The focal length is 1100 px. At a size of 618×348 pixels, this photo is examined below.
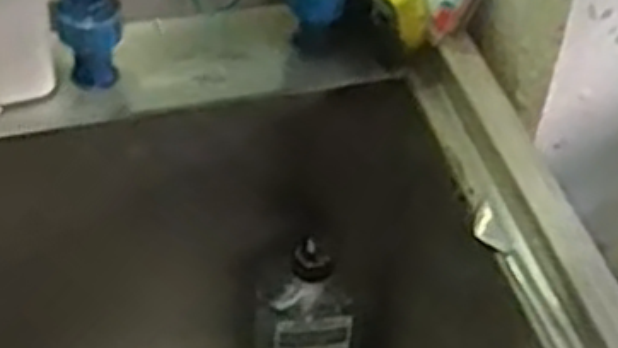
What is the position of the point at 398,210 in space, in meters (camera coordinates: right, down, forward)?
(0.077, 0.032, 0.940)

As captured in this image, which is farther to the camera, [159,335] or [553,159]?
[159,335]

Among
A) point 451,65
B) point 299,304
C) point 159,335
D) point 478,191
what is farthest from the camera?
point 159,335

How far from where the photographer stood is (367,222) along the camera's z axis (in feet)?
3.131

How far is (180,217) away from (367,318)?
212mm

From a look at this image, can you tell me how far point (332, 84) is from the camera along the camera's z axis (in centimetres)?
83.5

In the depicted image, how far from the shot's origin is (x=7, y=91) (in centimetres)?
78.4

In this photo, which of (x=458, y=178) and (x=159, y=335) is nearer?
(x=458, y=178)

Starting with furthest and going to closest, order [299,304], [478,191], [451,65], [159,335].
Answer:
[159,335]
[299,304]
[451,65]
[478,191]

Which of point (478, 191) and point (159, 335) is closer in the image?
point (478, 191)

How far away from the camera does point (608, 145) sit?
32.86 inches

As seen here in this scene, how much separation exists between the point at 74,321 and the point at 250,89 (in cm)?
30.6

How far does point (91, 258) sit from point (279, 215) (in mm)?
165

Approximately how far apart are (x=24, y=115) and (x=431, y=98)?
0.979 ft

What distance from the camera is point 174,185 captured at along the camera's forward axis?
2.994 ft

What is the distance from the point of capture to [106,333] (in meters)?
1.010

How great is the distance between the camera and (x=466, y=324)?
1.032 metres

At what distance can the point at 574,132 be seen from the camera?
0.805 metres

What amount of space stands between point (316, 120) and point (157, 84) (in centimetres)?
12.7

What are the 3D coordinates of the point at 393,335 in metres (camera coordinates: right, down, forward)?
(0.081, 0.155, 1.046)

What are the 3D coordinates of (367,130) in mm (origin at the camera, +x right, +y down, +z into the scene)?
(47, -35, 871)

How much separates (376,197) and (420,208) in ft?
0.134

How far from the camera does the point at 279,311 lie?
0.912 m
